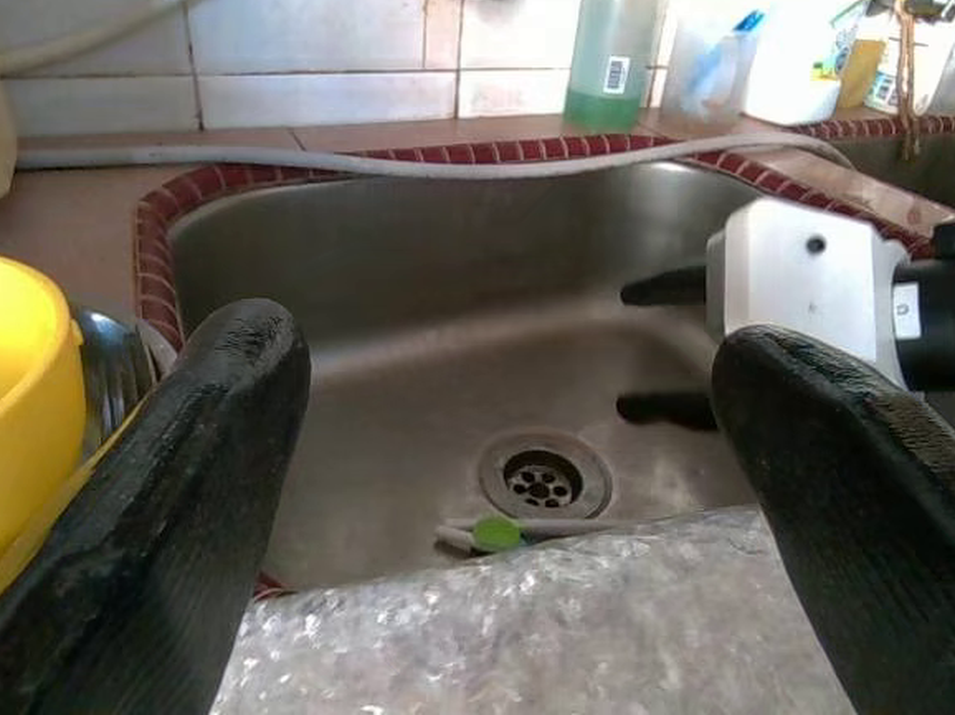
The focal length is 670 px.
**Question:** width check, the drain at (537, 471) vs 7cm: is it wider
**Answer:** yes

**Question:** Say how far the drain at (537, 471) is from the sink basin at (478, 347). Tell me briefly.
**Answer:** Just about 12.0cm.

**Question:** For this image, determine the depth of the yellow bowl. Tell me briefly.
**Answer:** That's 17.2cm.

**Question:** The drain at (537, 471) — depth? Tell me briefly.
**Answer:** Close to 43.9cm.

